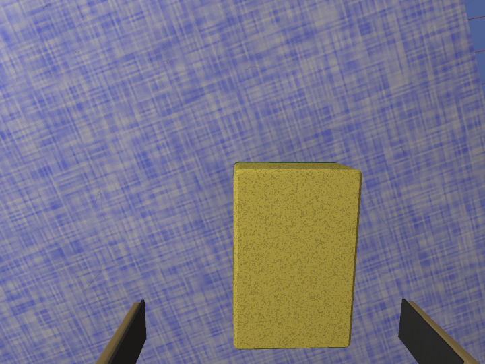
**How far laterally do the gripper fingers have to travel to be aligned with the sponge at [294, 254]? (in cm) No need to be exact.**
Should be 2 cm to the right.

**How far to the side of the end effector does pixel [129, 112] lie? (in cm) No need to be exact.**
It's 8 cm to the left.

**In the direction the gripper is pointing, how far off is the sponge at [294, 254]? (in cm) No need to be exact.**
6 cm in the pointing direction.

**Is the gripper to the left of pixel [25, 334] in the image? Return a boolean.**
false

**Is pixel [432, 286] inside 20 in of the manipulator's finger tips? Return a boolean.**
true

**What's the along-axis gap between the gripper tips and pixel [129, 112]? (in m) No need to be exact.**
0.10 m.

